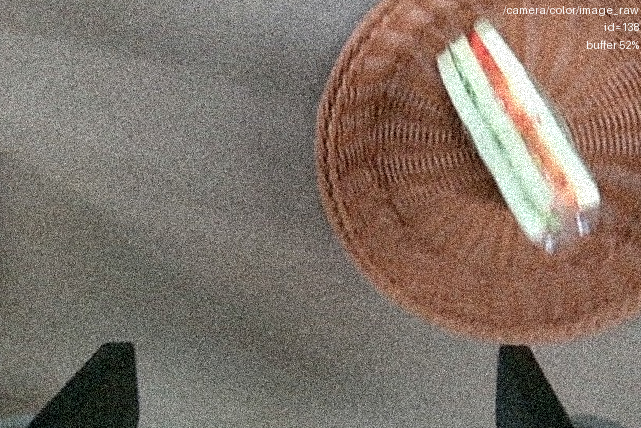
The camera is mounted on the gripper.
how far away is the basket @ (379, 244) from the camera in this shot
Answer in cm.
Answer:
47.0 centimeters.
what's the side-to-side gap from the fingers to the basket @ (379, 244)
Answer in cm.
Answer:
Right 2.3 centimeters.
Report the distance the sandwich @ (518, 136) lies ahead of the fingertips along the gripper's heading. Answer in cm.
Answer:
22.3 centimeters.
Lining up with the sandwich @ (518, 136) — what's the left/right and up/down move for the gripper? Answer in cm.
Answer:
Right 10.7 centimeters, up 2.8 centimeters.
